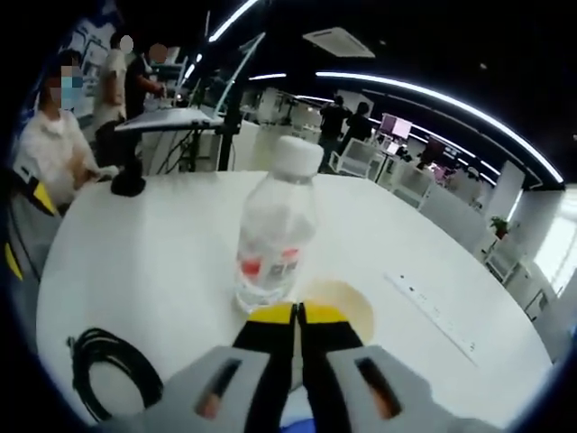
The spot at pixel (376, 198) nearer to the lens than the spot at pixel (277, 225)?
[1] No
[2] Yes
[1]
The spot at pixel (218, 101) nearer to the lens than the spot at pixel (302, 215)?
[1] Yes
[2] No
[2]
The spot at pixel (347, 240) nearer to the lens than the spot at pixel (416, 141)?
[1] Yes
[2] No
[1]
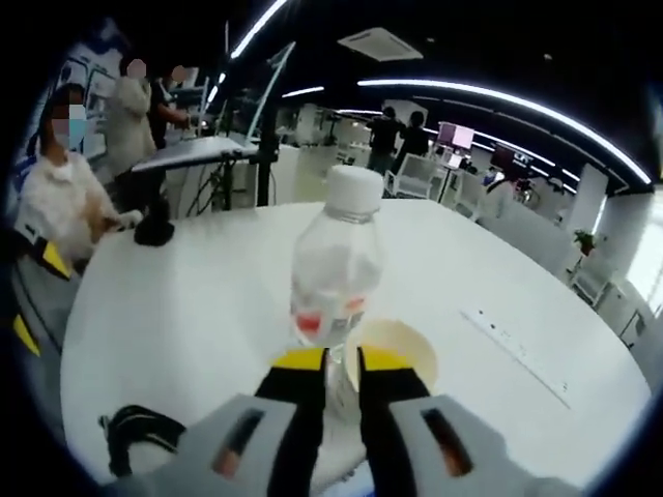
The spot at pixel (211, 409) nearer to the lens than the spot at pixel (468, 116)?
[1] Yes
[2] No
[1]
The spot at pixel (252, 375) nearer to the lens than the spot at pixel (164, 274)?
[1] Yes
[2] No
[1]
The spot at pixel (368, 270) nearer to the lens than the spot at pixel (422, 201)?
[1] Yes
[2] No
[1]
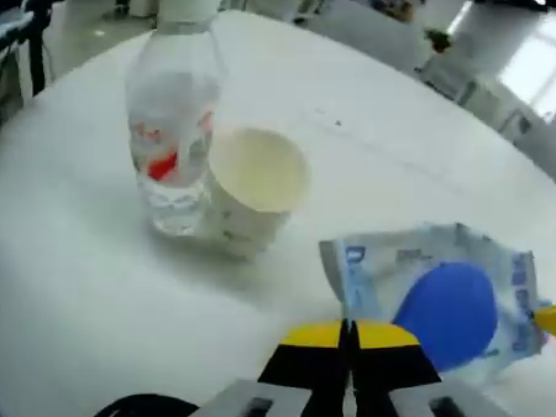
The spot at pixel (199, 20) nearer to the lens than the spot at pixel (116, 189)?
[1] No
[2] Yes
[2]
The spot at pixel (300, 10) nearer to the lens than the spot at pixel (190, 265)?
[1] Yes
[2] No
[2]
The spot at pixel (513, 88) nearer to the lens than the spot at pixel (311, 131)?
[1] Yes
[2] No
[2]
